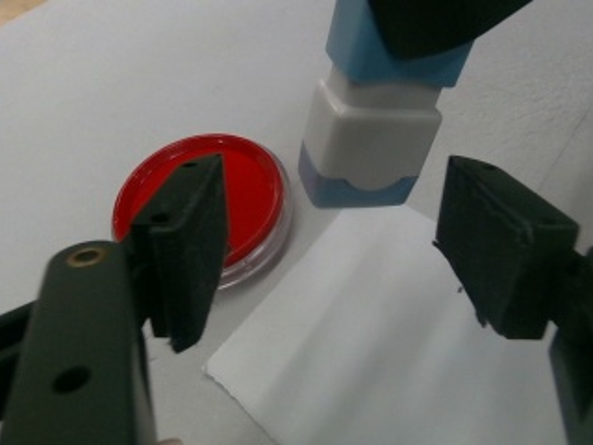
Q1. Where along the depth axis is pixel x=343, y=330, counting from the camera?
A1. 15 cm.

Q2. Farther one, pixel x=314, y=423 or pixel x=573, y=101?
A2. Pixel x=573, y=101.

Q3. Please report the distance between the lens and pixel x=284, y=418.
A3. 13 cm.

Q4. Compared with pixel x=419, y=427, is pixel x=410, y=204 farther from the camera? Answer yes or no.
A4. Yes.

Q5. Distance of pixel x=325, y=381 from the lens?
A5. 14 cm.

